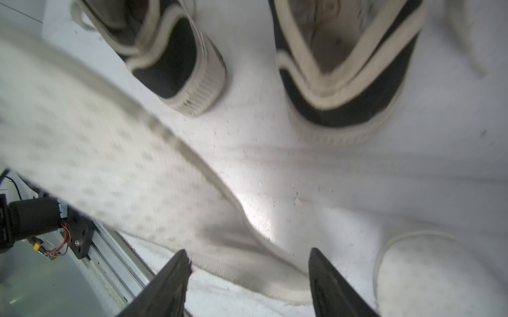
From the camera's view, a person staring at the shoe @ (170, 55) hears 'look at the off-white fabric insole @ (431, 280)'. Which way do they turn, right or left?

right

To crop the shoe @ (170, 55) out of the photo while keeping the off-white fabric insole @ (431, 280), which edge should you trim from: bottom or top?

top

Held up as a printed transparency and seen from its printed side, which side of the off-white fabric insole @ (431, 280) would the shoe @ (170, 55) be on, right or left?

left

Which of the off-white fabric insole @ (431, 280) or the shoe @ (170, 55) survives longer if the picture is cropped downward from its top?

the off-white fabric insole

